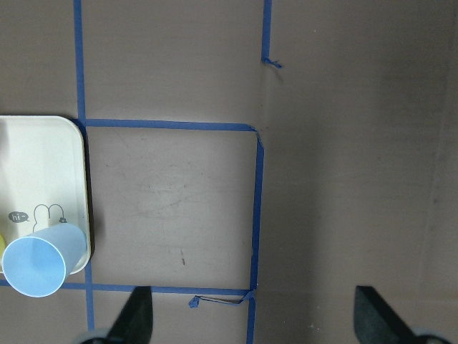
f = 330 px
- How much farther forward along the gripper's axis is the cup at pixel column 39, row 261 than the fingertips in inches? Roughly is fine.
- Approx. 11 in.
- The cup at pixel column 39, row 261, left of the hand or right of it?
- Left.
